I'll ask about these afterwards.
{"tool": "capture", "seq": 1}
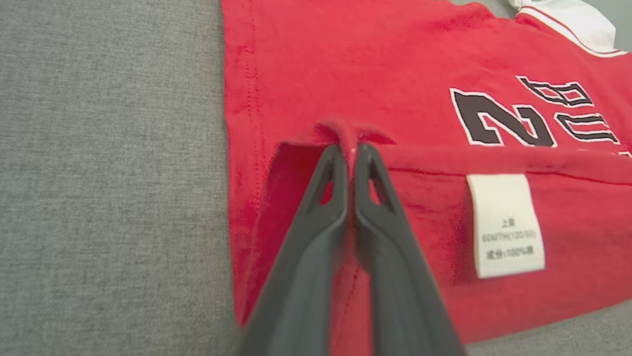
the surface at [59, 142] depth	0.158 m.
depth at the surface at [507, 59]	0.287 m.
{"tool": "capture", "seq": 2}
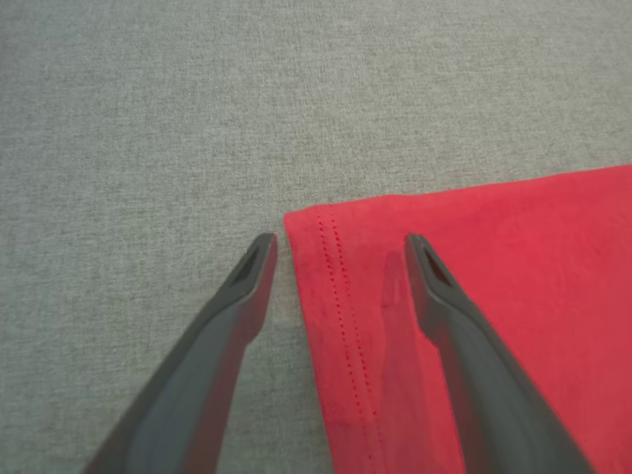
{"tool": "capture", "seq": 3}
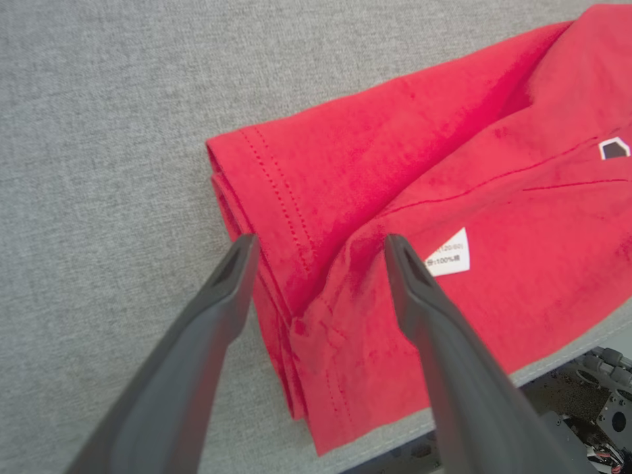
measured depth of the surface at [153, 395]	0.059 m.
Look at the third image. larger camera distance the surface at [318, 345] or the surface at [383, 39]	The surface at [383, 39].
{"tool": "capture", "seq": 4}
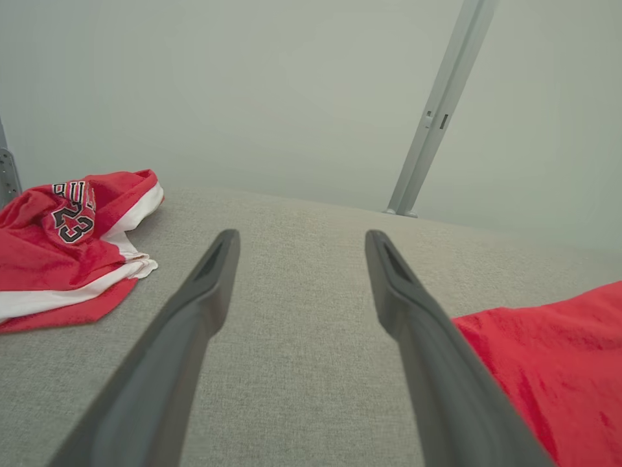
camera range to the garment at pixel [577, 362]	0.286 m.
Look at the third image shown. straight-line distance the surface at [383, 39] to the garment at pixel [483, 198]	0.087 m.
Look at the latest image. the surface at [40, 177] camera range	0.745 m.
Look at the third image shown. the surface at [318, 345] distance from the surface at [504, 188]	0.100 m.
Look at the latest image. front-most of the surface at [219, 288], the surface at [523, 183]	The surface at [219, 288].
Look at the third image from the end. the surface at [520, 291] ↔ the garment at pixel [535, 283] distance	0.008 m.
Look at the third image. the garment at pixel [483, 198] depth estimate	0.130 m.
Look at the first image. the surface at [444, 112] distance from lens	0.234 m.
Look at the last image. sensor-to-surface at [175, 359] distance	0.063 m.
